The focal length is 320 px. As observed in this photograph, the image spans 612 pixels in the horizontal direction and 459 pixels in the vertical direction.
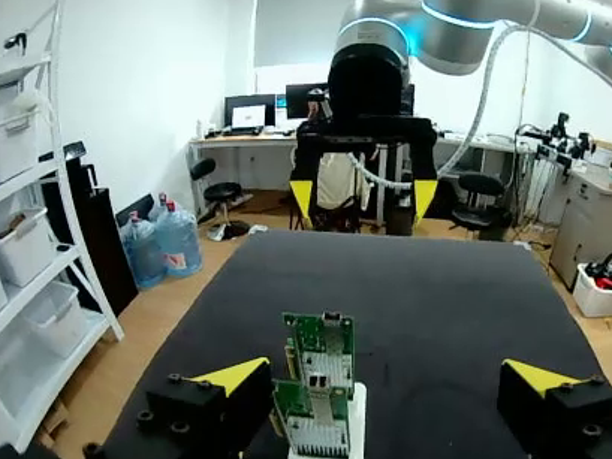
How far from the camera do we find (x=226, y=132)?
2.91 meters

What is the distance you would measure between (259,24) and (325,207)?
2.17m

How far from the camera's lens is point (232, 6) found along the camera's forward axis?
2721mm

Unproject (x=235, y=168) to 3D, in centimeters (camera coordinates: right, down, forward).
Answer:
(-80.8, -68.1, 344.7)

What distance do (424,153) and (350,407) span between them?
0.29 meters

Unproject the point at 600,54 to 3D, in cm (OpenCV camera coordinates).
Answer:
(48.7, -33.8, 30.6)

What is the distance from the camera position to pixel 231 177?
11.284 ft

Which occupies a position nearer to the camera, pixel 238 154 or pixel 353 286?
pixel 353 286

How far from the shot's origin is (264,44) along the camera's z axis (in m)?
2.82

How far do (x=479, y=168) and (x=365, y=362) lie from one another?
99.12 inches

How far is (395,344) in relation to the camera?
0.41 meters

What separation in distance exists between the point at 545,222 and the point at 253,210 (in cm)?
279.2

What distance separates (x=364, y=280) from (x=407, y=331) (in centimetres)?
14.9

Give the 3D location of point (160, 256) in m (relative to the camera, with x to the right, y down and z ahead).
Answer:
(-0.999, 0.162, 1.978)

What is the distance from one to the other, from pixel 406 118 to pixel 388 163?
2.33 metres

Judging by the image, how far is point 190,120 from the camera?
2671mm

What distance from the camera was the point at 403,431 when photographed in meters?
0.29

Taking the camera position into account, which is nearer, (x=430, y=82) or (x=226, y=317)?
(x=226, y=317)

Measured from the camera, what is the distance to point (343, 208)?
208.0 centimetres

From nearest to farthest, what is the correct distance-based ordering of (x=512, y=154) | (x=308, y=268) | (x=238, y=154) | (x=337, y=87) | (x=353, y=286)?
1. (x=337, y=87)
2. (x=353, y=286)
3. (x=308, y=268)
4. (x=512, y=154)
5. (x=238, y=154)

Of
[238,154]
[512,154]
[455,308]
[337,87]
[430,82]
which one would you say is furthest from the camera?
[238,154]

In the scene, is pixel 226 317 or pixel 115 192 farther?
pixel 115 192

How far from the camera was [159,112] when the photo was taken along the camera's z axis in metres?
2.26
